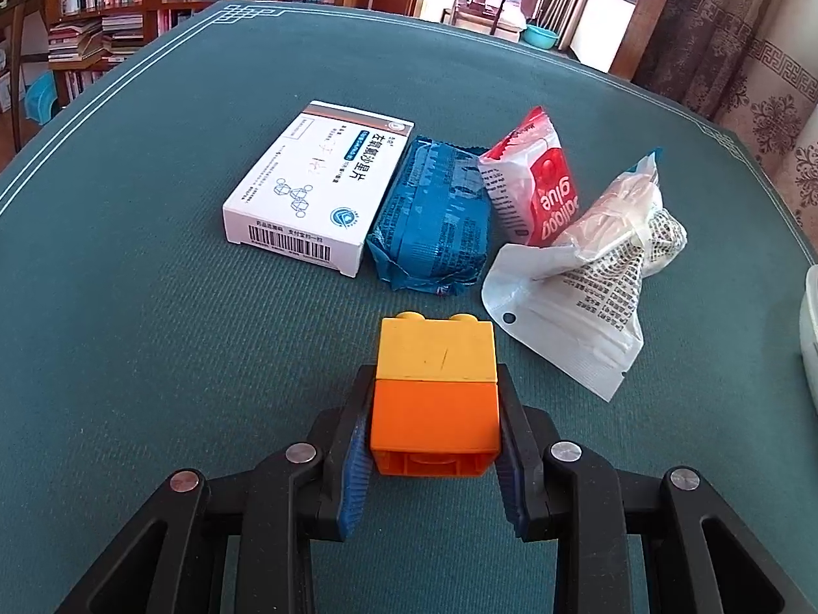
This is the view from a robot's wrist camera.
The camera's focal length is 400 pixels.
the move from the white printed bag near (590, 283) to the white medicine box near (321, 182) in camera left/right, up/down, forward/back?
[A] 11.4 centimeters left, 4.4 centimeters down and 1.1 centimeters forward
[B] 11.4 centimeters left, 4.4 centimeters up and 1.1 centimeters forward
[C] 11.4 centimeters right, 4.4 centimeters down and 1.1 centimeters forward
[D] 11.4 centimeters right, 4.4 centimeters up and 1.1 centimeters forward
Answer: [B] 11.4 centimeters left, 4.4 centimeters up and 1.1 centimeters forward
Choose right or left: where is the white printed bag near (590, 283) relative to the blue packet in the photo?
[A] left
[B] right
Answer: [B] right
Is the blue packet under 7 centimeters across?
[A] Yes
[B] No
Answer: [A] Yes
